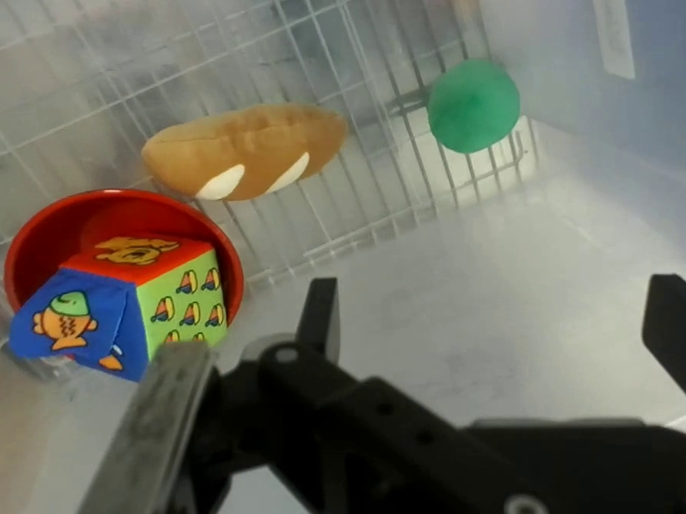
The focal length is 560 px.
> The brown bread-shaped toy — real length? Tell me briefly.
Estimated 14.1 cm.
> What's the grasp width for the brown bread-shaped toy? Tell me briefly.
6.2 cm, roughly.
> Distance of the colourful cube from the lens? Tell me briefly.
Roughly 39.6 cm from the viewpoint.
